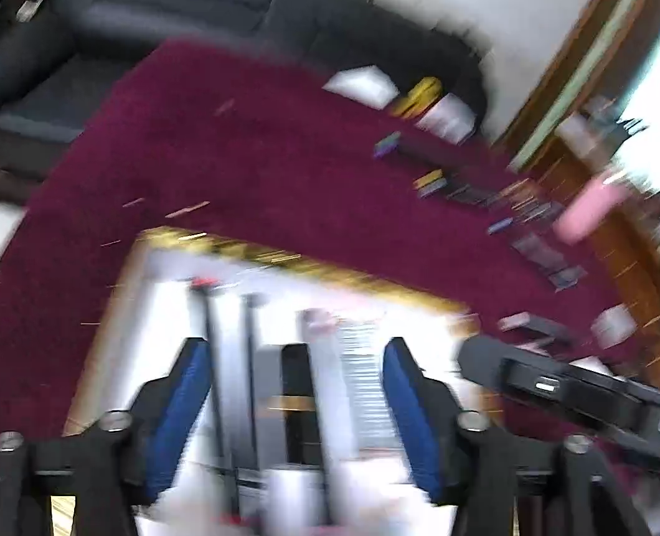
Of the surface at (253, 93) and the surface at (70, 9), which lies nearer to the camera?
surface at (253, 93)
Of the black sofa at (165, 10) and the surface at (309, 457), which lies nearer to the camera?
surface at (309, 457)
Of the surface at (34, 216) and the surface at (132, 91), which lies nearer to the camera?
surface at (34, 216)
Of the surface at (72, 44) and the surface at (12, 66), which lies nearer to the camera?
surface at (12, 66)
